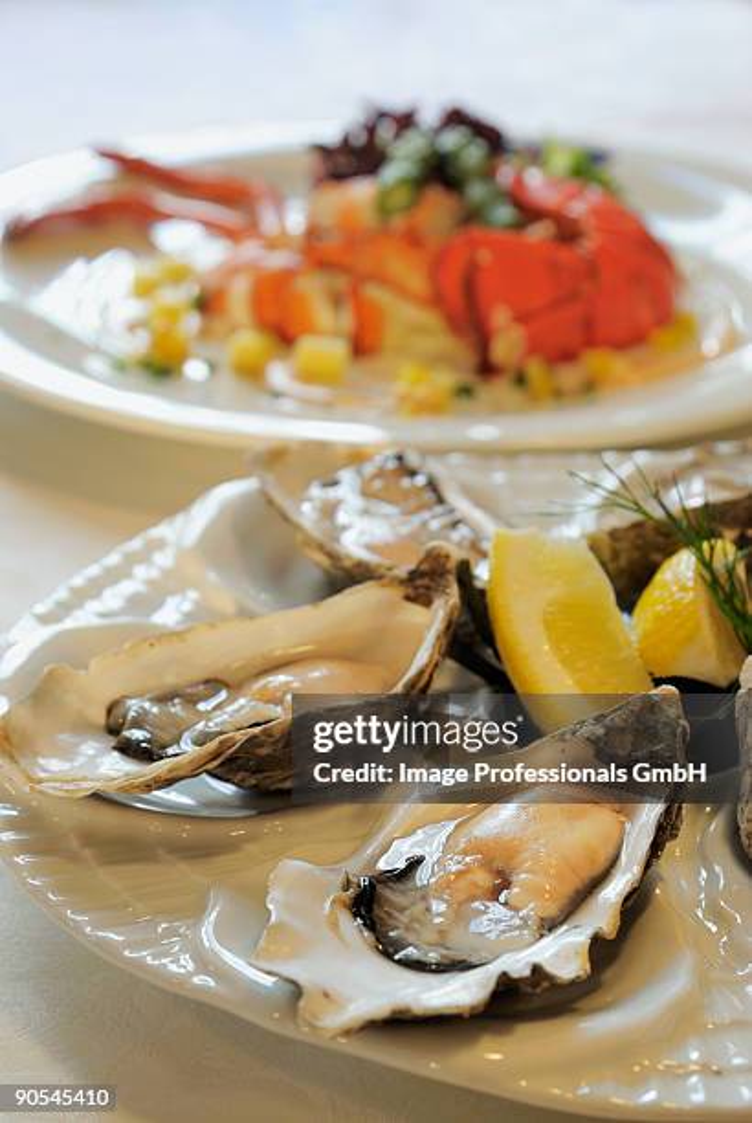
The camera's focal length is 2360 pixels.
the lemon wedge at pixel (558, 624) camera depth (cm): 56
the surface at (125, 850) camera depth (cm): 51
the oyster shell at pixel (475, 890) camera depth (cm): 49
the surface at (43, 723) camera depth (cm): 53
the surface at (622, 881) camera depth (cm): 49
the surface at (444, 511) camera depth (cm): 64
